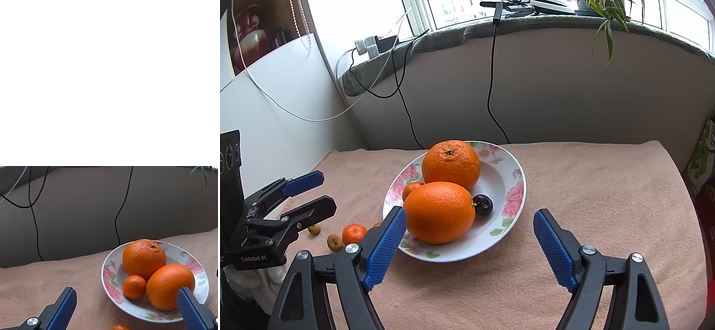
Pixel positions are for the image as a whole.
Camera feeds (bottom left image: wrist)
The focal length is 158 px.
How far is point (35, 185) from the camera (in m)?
0.310
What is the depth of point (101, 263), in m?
0.299
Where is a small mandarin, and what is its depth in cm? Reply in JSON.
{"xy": [134, 287], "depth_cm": 21.4}
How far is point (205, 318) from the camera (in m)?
0.074
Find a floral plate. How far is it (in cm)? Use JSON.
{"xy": [203, 291], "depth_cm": 22.4}
